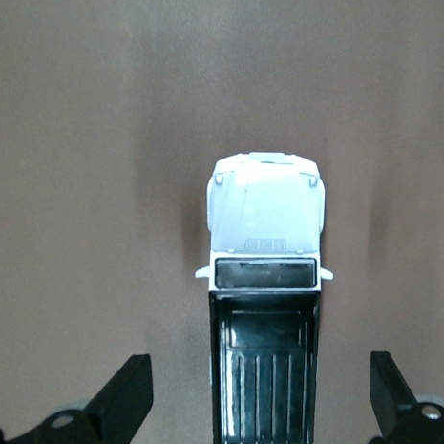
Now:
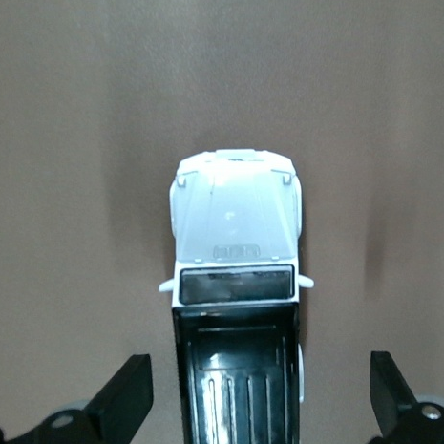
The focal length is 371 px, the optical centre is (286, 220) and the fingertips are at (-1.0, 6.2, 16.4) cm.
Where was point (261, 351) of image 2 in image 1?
[286, 333]
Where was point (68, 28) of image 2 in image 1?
[120, 37]
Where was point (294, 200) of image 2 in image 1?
[318, 200]
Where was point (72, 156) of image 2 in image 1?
[117, 152]
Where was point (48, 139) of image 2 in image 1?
[96, 136]
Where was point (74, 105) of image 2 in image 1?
[121, 106]
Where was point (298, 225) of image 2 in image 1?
[320, 223]
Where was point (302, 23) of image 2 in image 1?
[330, 39]
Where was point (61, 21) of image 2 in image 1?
[115, 31]
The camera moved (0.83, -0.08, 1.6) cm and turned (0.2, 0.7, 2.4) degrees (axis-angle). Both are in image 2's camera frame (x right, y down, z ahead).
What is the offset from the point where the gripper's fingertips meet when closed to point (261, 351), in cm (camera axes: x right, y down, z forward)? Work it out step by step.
In image 1: (286, 333)
Lens distortion: small
Without the rotation = (286, 333) rotated by (-0.2, -0.7, -2.4) degrees = (286, 334)
Disparity in x = 286 - 261 = 25 px
Pixels from centre = 286 - 286 = 0 px
Depth = (focal length * move right - pixels from centre * move ahead) / disparity = (371 * 0.83 - 0 * 1.6) / 25 = (307.93 - 0) / 25 = 307.93 / 25 = 12.3 cm
Right of the camera = (x - centre x) * depth / focal length = (261 - 286) * 12.3 / 371 = -0.8 cm
Down from the camera = (y - centre y) * depth / focal length = (351 - 220) * 12.3 / 371 = 4.3 cm
From the fingertips = (right, down, depth) - fingertips = (-0.8, 4.3, 12.3) - (-1.0, 6.2, 16.4) = (0.2, -1.9, -4.1) cm
Between the fingers? no
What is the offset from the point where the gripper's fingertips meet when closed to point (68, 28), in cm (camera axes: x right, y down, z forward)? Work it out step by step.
In image 1: (120, 37)
Lens distortion: small
Without the rotation = (120, 37) rotated by (-0.2, -0.7, -2.4) degrees = (107, 45)
Disparity in x = 107 - 68 = 39 px
Pixels from centre = 107 - 286 = -179 px
Depth = (focal length * move right - pixels from centre * move ahead) / disparity = (371 * 0.83 - (-179) * 1.6) / 39 = (307.93 - (-286.4)) / 39 = 594.33 / 39 = 15.2 cm
Right of the camera ≈ -9.0 cm
Down from the camera ≈ -8.0 cm
From the fingertips = (right, down, depth) - fingertips = (-9.0, -8.0, 15.2) - (-1.0, 6.2, 16.4) = (-8.0, -14.2, -1.2) cm
Between the fingers? no
